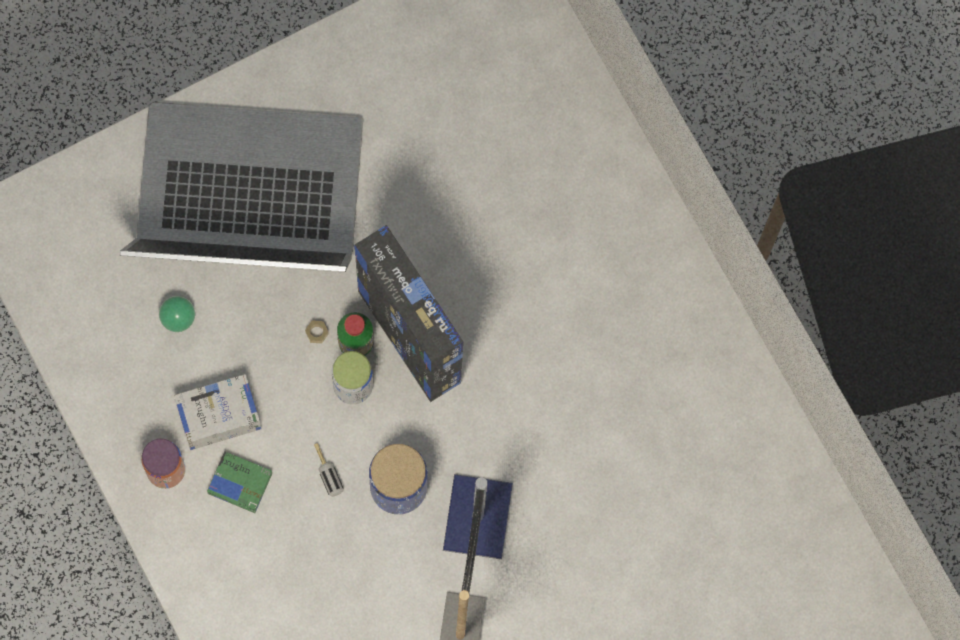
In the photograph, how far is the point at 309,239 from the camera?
16.311 feet

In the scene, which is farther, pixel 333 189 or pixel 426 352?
pixel 333 189

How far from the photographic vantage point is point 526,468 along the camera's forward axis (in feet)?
16.09

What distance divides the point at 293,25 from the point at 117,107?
36.0cm

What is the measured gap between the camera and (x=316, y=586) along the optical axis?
191.19 inches

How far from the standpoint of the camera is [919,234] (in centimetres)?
531.8

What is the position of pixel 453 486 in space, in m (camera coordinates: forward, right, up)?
(4.881, -0.041, -0.257)

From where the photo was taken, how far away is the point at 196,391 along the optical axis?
4858 millimetres

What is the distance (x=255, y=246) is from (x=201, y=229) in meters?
0.09

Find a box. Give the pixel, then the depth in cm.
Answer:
(239,482), 486.4 cm

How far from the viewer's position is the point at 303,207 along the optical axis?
16.347 feet

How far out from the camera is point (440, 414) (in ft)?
16.15

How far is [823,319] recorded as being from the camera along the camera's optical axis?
5.28 meters

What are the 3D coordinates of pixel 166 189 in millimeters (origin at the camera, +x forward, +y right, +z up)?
(4985, -495, 206)

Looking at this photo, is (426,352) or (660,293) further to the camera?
(660,293)

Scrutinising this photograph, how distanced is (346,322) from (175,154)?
0.42 meters

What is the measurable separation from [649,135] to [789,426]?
0.51 m

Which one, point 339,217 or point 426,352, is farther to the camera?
point 339,217
